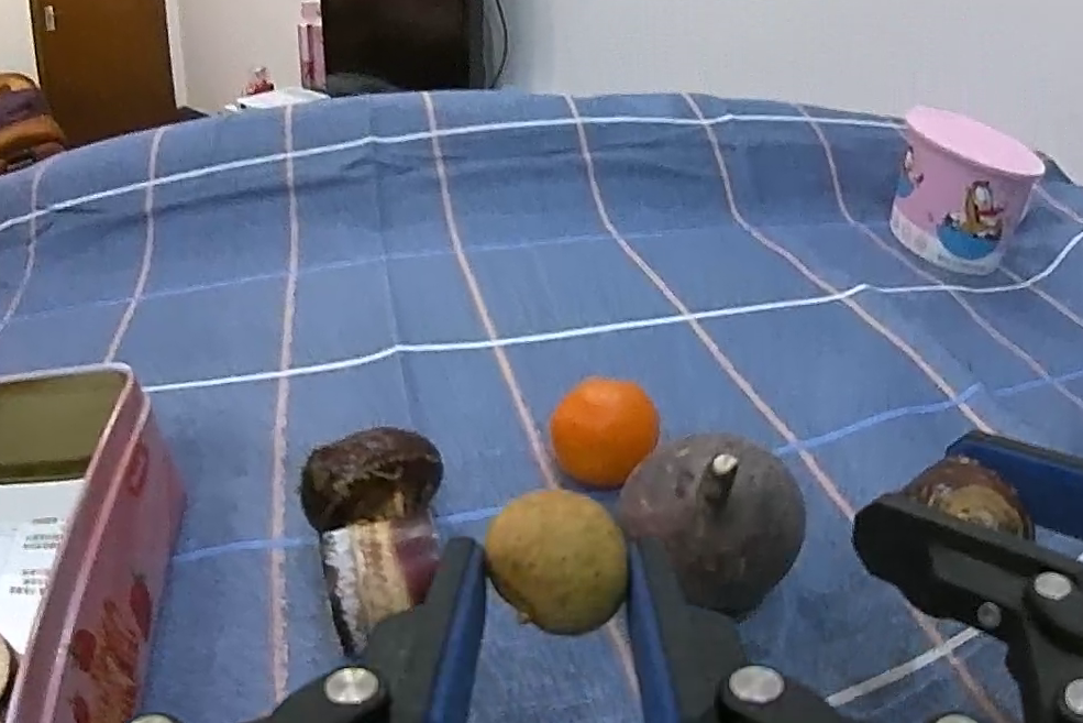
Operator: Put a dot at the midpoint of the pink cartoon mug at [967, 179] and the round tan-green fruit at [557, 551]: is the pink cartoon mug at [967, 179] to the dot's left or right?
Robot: right
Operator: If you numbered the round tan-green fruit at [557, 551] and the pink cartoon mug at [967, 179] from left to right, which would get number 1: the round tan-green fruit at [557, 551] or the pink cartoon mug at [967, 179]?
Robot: the round tan-green fruit
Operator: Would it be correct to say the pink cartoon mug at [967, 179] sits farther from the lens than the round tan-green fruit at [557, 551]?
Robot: yes
